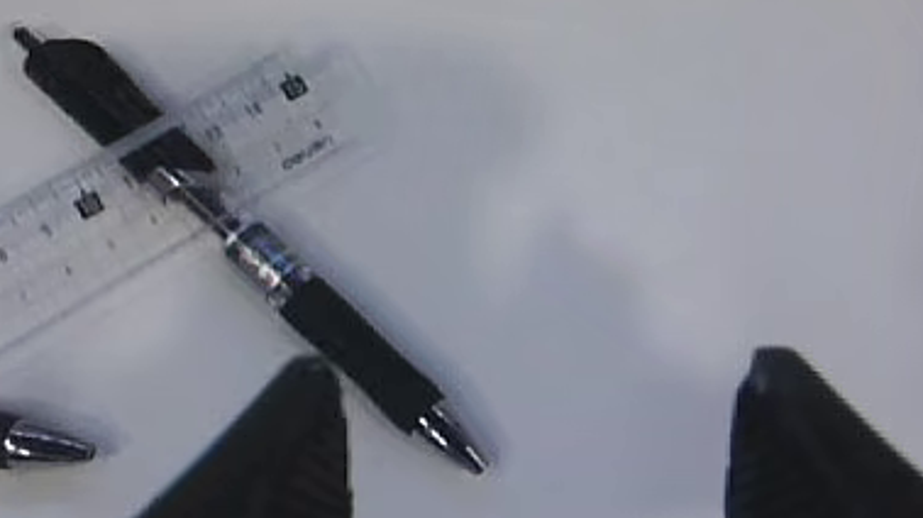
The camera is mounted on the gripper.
(1) remaining end effector advance to the black pen @ <250, 252>? Round it. Use a full sentence.
Solution: Along where the gripper points, the separation between its tips and the black pen @ <250, 252> is 5 inches.
(2) Is the arm lined up on the black pen @ <250, 252>, give or take 1 inch? Answer yes or no.
Solution: No.
